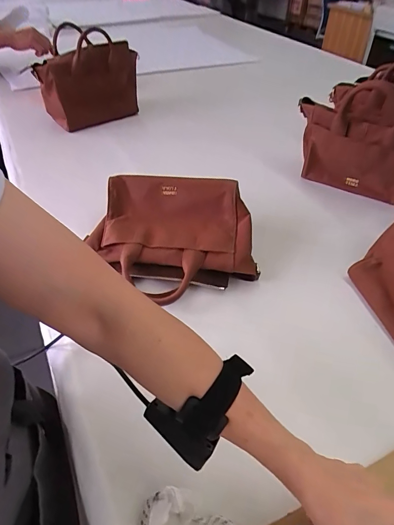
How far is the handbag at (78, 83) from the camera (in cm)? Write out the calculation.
Endpoints: (70, 22), (70, 132)
Actual size ≈ 31.4 cm
Size in pixels = 132 - 22 = 110 px
Focal length ≈ 360 px
Depth = focal length * actual size / size in pixels = 360 * 31.4 / 110 = 102.8 cm
